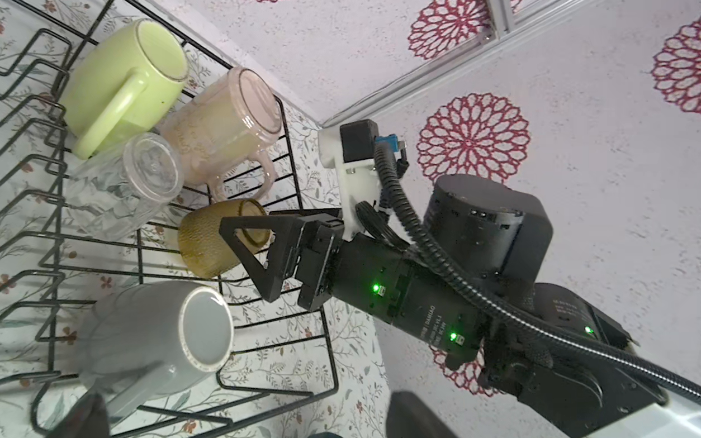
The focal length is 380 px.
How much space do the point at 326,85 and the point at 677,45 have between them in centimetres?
58.0

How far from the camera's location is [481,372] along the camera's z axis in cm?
28.9

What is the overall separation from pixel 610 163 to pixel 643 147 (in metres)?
0.046

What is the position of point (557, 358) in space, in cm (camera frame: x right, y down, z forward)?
(12.1, 8.0, 27.4)

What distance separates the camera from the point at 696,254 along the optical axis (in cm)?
70.8

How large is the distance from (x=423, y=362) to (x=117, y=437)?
669 millimetres

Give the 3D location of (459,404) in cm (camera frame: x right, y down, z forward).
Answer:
(19.3, 33.2, 81.1)

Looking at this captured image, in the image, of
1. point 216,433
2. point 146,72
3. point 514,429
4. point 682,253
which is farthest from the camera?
point 514,429

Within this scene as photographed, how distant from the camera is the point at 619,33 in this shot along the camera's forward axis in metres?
0.779

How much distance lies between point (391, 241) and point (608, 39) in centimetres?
70.4

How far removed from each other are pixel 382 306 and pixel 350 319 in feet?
1.393

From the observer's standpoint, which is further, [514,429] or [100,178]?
[514,429]

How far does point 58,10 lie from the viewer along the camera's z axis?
1.065ft

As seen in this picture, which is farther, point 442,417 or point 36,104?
point 442,417

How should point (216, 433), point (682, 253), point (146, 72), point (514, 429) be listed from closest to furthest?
point (216, 433), point (146, 72), point (682, 253), point (514, 429)

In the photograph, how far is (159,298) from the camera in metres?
0.235

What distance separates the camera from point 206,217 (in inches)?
14.76

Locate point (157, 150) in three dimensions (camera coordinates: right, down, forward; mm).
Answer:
(-159, -53, 279)

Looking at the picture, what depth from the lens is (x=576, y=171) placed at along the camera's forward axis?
0.783 m

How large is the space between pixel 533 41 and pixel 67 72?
0.838 metres

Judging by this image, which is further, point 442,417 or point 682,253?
point 442,417

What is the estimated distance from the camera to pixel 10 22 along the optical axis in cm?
27.6

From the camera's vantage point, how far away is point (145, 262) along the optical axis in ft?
1.112
